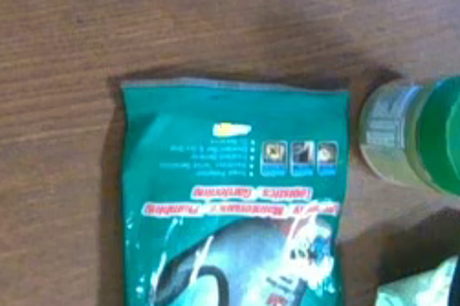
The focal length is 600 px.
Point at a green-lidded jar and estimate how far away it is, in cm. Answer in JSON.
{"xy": [455, 132], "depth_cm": 30.0}
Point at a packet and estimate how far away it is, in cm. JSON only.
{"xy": [235, 145], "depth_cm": 34.0}
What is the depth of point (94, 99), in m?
0.342
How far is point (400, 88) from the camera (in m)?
0.354
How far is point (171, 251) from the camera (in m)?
0.332
